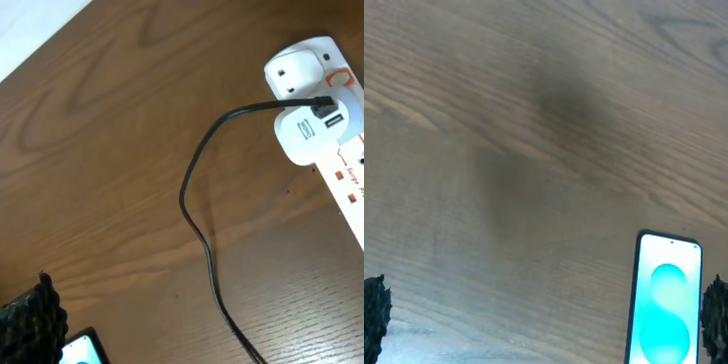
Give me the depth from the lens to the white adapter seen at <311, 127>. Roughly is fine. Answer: 0.26 metres
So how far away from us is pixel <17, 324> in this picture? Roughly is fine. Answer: 0.08 metres
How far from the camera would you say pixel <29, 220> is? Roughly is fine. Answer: 0.48 metres
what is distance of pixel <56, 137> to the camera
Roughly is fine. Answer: 0.46 metres
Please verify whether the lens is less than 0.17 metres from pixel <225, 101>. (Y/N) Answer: N
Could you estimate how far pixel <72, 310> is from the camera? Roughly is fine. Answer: 0.45 metres
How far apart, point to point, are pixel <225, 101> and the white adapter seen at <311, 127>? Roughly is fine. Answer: 0.12 metres
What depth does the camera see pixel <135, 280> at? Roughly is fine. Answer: 0.40 metres
